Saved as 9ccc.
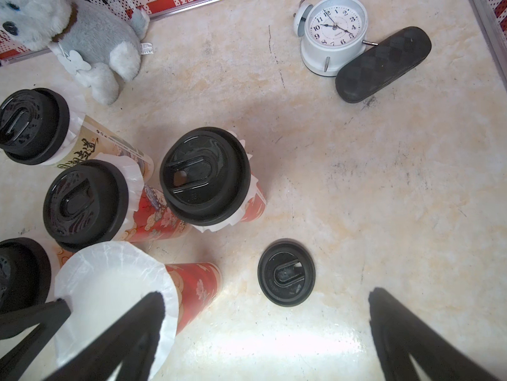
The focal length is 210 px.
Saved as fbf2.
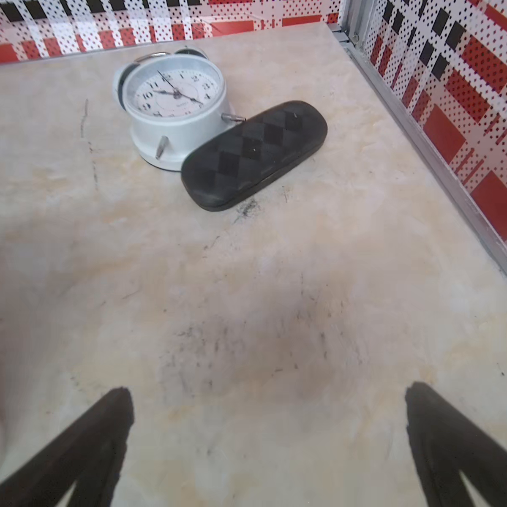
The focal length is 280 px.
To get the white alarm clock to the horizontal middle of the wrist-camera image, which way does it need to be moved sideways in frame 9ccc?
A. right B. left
B. left
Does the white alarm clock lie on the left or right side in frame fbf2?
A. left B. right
A. left
